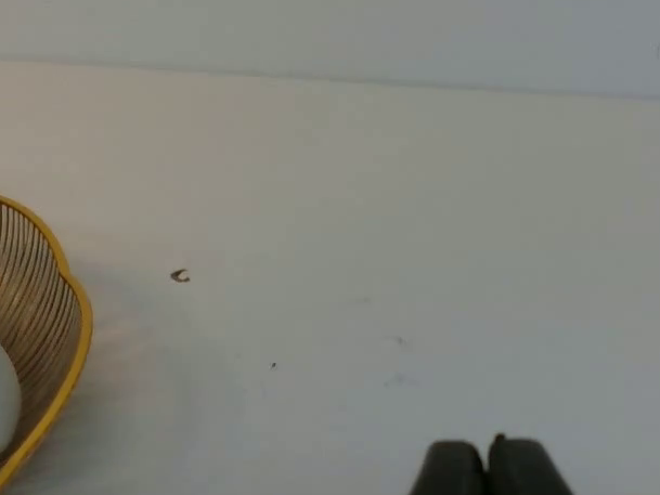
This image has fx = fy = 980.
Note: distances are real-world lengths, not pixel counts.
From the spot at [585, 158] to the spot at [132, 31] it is 26.5 cm.
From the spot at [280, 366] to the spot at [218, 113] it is 21.2 cm.
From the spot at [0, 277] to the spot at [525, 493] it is 31.7 cm.
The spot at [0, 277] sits 38.1 cm from the camera.
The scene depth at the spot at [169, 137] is 51.5 cm.
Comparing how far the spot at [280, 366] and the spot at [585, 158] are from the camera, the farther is the spot at [585, 158].
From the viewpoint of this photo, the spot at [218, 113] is 53.5 cm away.
